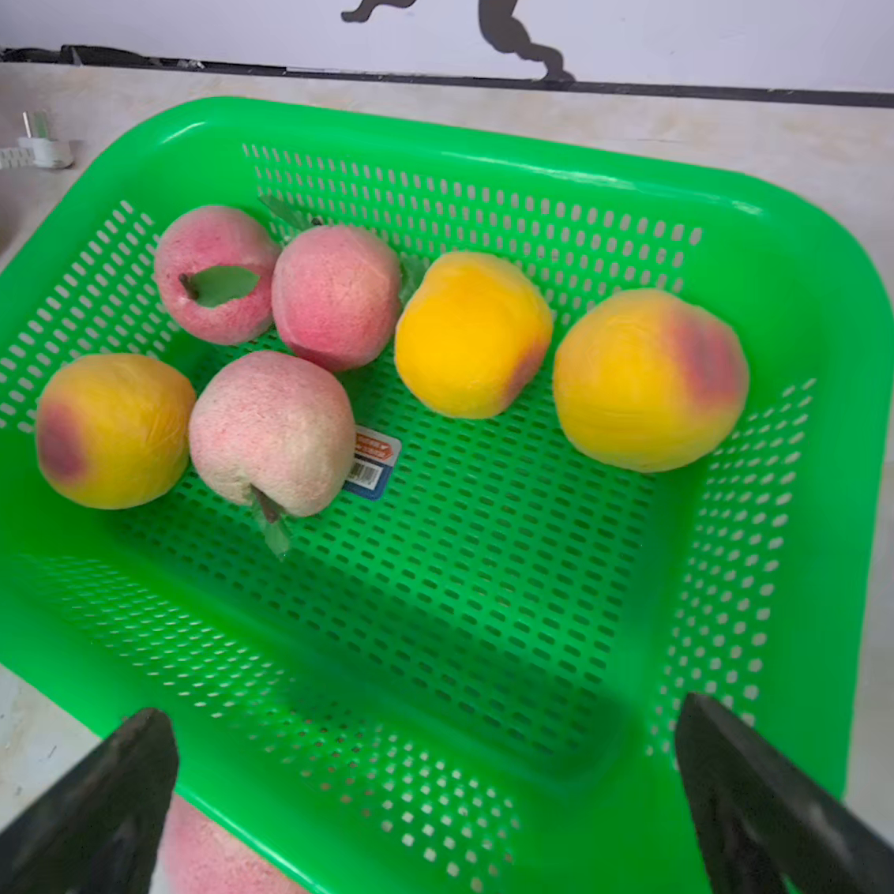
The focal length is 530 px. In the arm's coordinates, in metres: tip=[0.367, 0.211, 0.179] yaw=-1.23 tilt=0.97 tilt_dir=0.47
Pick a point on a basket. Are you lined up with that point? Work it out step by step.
Basket: pixel (422, 689)
Spot straight below the gripper: (491, 735)
Gap right in the image ≈ -0.031 m
Gap up in the image ≈ 0.017 m
Image right, in the arm's axes = (cos(yaw), sin(yaw)) = (cos(-1.23), sin(-1.23)) = (0.334, -0.942)
Image up, in the arm's axes = (-sin(yaw), cos(yaw)) = (0.942, 0.334)
Move = gap right × image right + gap up × image up = -0.031 × (0.334, -0.942) + 0.017 × (0.942, 0.334) = (0.006, 0.035) m
Target = tip + move = (0.367, 0.211) + (0.006, 0.035) = (0.373, 0.246) m
Length of the move = √(0.006² + 0.035²) = 0.036 m
Lined up (within 0.02 m)? 0.036 ≥ 0.02, so no
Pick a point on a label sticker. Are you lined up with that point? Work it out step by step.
Label sticker: pixel (375, 456)
Spot straight below the gripper: (491, 735)
Gap right in the image ≈ -0.057 m
Gap up in the image ≈ 0.127 m
Image right, in the arm's axes = (cos(yaw), sin(yaw)) = (cos(-1.23), sin(-1.23)) = (0.334, -0.942)
Image up, in the arm's axes = (-sin(yaw), cos(yaw)) = (0.942, 0.334)
Move = gap right × image right + gap up × image up = -0.057 × (0.334, -0.942) + 0.127 × (0.942, 0.334) = (0.101, 0.096) m
Target = tip + move = (0.367, 0.211) + (0.101, 0.096) = (0.468, 0.307) m
Length of the move = √(0.101² + 0.096²) = 0.139 m
Lined up (within 0.02 m)? 0.139 ≥ 0.02, so no
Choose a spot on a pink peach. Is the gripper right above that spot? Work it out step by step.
Pink peach: pixel (212, 238)
Spot straight below the gripper: (491, 735)
Gap right in the image ≈ -0.132 m
Gap up in the image ≈ 0.220 m
Image right, in the arm's axes = (cos(yaw), sin(yaw)) = (cos(-1.23), sin(-1.23)) = (0.334, -0.942)
Image up, in the arm's axes = (-sin(yaw), cos(yaw)) = (0.942, 0.334)
Move = gap right × image right + gap up × image up = -0.132 × (0.334, -0.942) + 0.220 × (0.942, 0.334) = (0.163, 0.198) m
Target = tip + move = (0.367, 0.211) + (0.163, 0.198) = (0.530, 0.409) m
Length of the move = √(0.163² + 0.198²) = 0.256 m
Lined up (within 0.02 m)? 0.256 ≥ 0.02, so no
